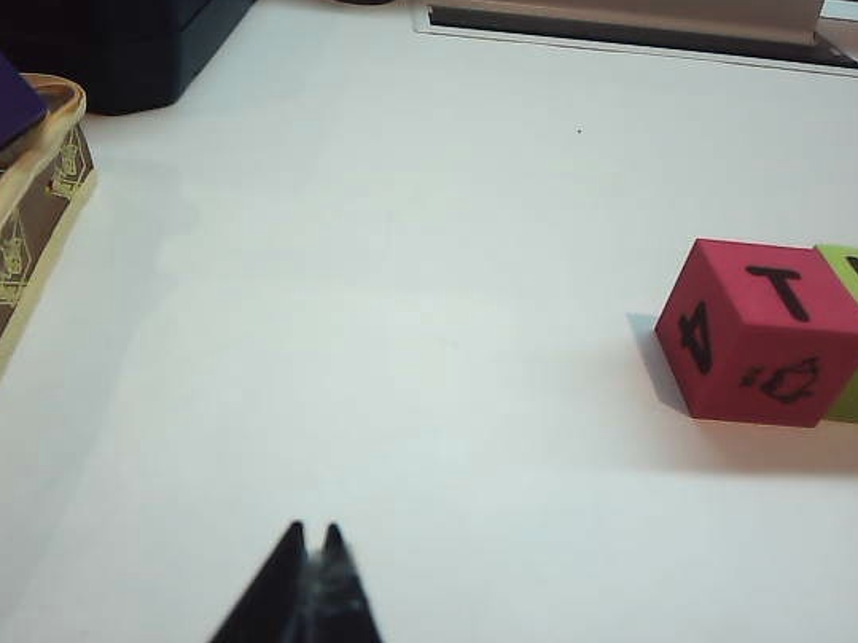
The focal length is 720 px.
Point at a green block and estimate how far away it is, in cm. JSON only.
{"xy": [855, 264], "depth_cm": 28.7}
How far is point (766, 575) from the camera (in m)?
0.231
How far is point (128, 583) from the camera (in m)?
0.208
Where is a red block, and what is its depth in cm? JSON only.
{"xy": [763, 336], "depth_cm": 25.4}
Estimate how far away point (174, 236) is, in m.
0.337
